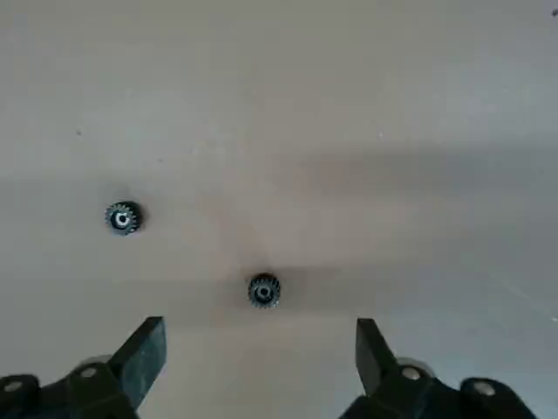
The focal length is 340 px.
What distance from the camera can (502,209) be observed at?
217 millimetres

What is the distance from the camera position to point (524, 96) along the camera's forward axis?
20.4 cm

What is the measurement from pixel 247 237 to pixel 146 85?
0.385 feet

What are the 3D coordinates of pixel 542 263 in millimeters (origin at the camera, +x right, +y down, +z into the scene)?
(174, 32, 223)

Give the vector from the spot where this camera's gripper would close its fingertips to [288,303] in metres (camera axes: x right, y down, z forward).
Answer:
(0.014, 0.011, 0.080)

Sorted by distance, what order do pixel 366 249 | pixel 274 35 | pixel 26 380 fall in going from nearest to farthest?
pixel 26 380 → pixel 274 35 → pixel 366 249

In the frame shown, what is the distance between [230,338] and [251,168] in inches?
4.83

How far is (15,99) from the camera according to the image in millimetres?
219

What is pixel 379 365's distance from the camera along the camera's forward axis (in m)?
0.11

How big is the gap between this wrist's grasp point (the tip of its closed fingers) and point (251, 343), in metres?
0.10

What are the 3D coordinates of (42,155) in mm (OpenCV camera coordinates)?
(-160, -39, 225)

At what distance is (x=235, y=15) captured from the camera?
20.3 centimetres

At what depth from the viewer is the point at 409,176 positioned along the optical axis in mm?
216

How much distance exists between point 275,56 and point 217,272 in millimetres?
146

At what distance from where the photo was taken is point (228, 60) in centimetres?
20.9

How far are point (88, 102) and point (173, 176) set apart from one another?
0.237 feet

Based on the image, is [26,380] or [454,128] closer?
[26,380]

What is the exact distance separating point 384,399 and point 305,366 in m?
0.17

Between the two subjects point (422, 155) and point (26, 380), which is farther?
point (422, 155)

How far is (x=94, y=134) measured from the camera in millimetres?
221

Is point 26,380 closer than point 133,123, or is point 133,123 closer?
point 26,380

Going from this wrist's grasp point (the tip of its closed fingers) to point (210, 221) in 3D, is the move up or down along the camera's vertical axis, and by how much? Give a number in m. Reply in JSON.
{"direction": "up", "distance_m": 0.046}

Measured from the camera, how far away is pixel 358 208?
22.2 cm

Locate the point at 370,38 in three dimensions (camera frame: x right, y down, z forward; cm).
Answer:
(5.4, -10.6, 20.2)

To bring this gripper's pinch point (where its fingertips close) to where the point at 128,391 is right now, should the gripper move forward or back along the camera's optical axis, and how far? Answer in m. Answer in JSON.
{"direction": "back", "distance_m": 0.048}

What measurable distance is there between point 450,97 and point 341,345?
179mm

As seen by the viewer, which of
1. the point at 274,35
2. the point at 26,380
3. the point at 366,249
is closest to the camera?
the point at 26,380
